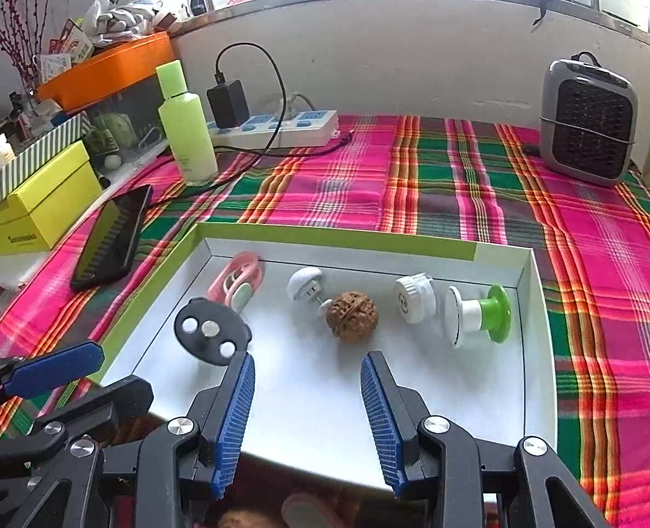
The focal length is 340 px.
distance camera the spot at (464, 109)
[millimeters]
502 mm.
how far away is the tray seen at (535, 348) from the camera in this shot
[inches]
6.0 in.
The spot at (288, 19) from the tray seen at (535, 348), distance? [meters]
0.595 m.
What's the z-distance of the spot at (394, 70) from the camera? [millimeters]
496 mm.
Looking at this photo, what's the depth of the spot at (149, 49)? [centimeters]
44.8 cm.
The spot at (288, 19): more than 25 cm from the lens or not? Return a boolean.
True
